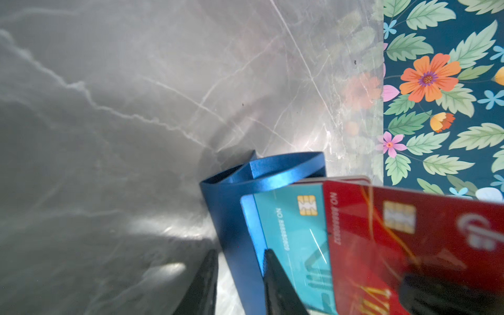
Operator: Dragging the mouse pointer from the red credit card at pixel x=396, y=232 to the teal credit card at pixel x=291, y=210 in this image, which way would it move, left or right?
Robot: Left
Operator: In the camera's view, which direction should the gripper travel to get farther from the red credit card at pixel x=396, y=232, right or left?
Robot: Left
